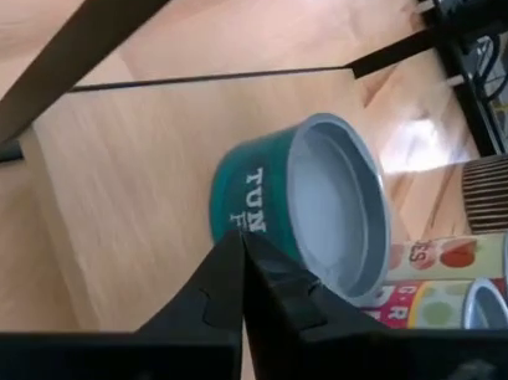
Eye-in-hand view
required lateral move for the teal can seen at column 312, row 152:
Right
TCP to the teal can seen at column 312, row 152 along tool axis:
4.4cm
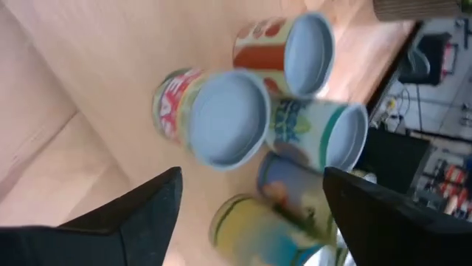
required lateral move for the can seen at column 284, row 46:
Right
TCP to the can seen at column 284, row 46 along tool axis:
8.2cm
